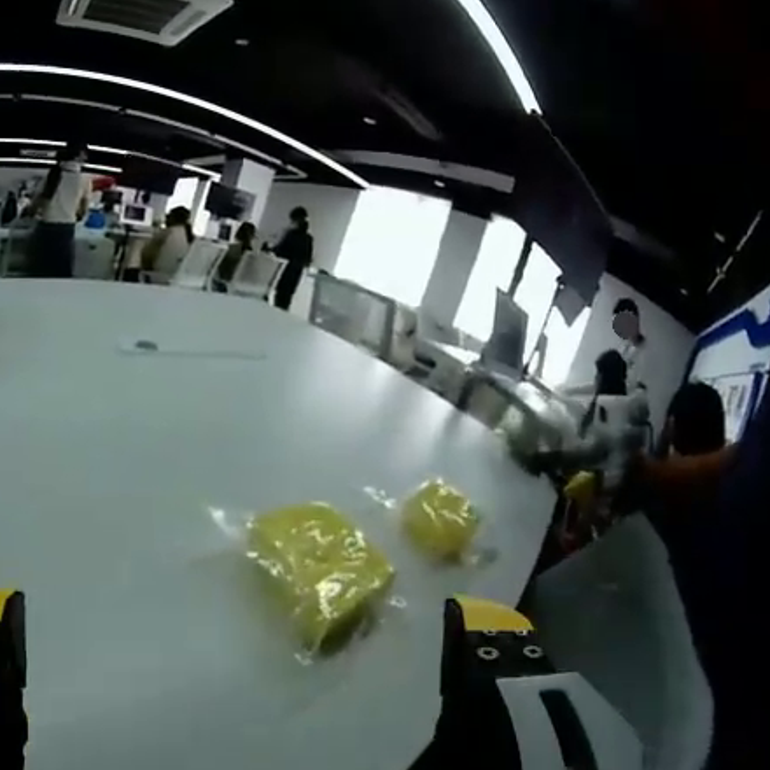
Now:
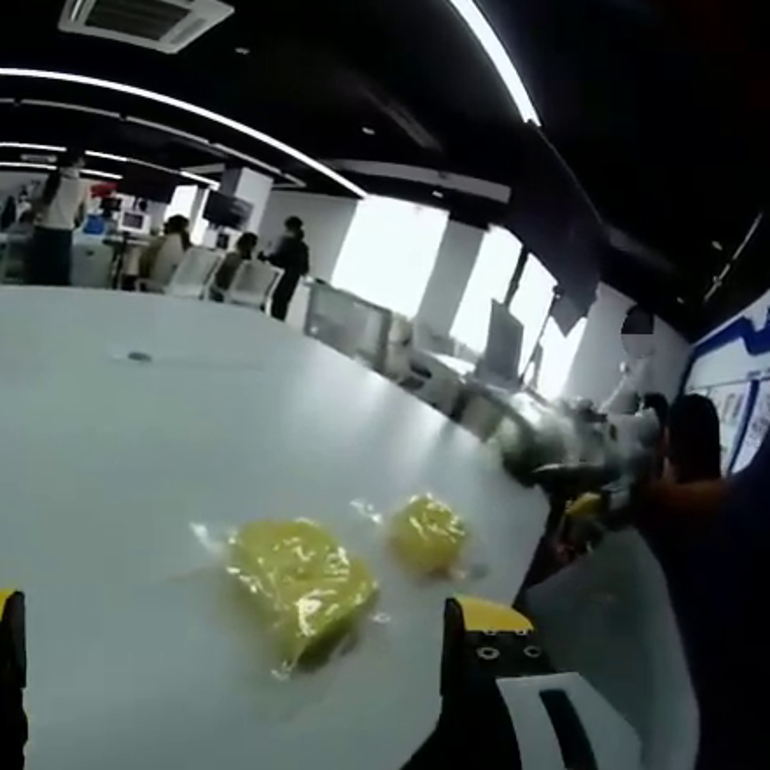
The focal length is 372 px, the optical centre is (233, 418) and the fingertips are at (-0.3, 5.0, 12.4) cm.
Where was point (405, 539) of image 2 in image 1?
[418, 524]
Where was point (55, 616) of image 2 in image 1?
[63, 605]
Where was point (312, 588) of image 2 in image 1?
[332, 571]
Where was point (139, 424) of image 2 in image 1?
[147, 413]
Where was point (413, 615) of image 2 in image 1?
[429, 598]
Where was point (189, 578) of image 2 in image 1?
[204, 564]
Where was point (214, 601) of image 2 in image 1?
[230, 586]
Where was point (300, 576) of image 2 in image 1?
[319, 559]
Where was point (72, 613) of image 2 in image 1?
[83, 602]
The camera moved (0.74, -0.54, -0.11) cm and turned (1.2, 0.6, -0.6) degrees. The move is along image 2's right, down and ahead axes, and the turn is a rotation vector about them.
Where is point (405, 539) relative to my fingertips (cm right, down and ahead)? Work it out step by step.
In image 1: (418, 524)
Lens distortion: too large to triangulate
Depth by eye ≈ 30.4 cm
Right of the camera ≈ 15.8 cm
Down from the camera ≈ 11.2 cm
From the fingertips = (right, down, depth) - fingertips = (15.8, 11.2, 30.4) - (-0.3, 5.0, 12.4) = (16.1, 6.2, 18.0) cm
Would closing now pinch that exact spot? no
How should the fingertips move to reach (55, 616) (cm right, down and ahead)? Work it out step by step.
In image 1: (63, 605)
Lens distortion: too large to triangulate
Depth by eye ≈ 17.1 cm
Right of the camera ≈ -10.1 cm
Down from the camera ≈ 11.2 cm
From the fingertips = (right, down, depth) - fingertips = (-10.1, 11.2, 17.1) - (-0.3, 5.0, 12.4) = (-9.8, 6.2, 4.7) cm
Would closing now pinch that exact spot? no
